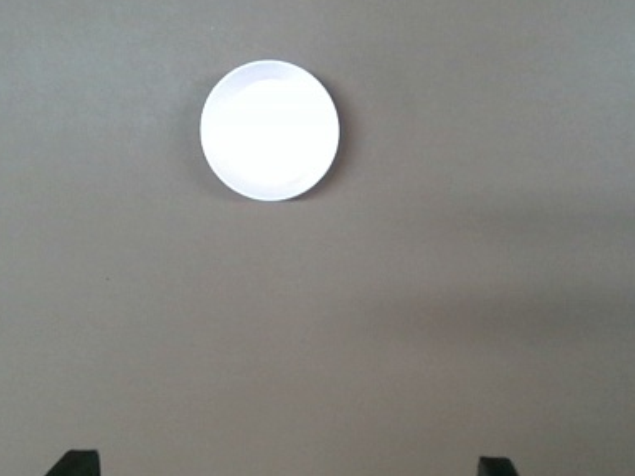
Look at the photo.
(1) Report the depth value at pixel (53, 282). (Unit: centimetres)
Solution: 62.7cm.
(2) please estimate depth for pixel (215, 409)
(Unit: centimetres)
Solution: Estimated at 63.8cm.
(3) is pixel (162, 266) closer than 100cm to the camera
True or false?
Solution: true
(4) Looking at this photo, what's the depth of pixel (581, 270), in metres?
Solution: The camera is 0.600m from pixel (581, 270).
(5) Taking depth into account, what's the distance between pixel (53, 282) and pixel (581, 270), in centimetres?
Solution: Approximately 50.9cm.
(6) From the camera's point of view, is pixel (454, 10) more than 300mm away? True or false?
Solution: true
